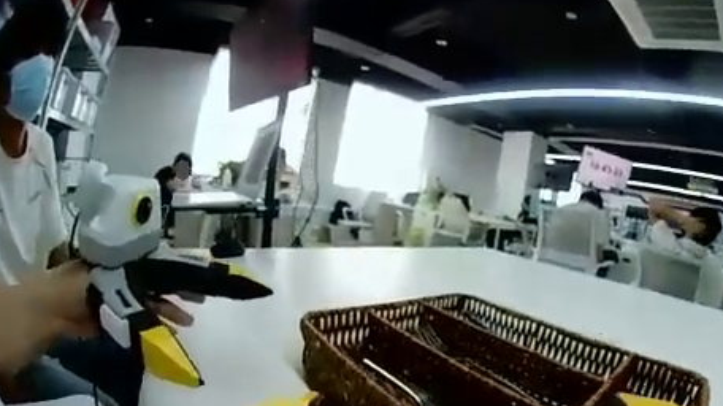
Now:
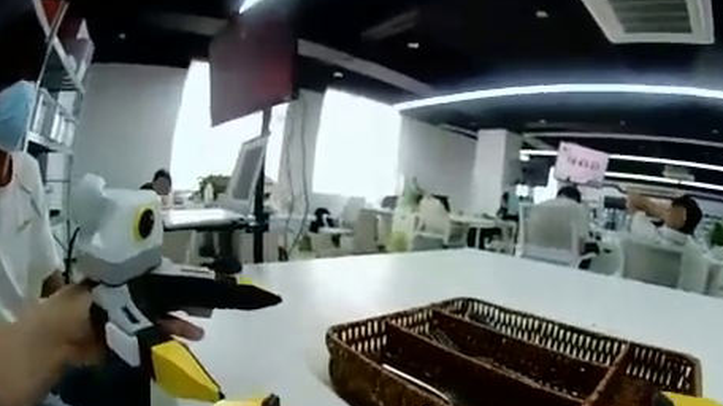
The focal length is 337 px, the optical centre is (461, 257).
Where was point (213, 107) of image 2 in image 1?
[231, 92]
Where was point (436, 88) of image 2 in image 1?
[463, 86]
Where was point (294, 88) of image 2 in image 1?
[309, 76]
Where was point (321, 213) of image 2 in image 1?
[341, 205]
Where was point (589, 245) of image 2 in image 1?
[607, 252]
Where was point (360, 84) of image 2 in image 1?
[387, 79]
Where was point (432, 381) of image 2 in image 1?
[408, 380]
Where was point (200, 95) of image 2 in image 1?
[222, 81]
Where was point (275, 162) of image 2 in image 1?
[297, 152]
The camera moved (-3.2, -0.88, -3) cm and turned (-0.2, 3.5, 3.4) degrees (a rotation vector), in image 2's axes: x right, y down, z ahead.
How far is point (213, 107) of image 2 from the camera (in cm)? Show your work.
Match in image 1: (231, 92)
Lens distortion: too large to triangulate
Depth by eye ≈ 92.0 cm
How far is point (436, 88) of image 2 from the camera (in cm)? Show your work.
Match in image 1: (463, 86)
Lens distortion: too large to triangulate
Depth by eye ≈ 457.3 cm
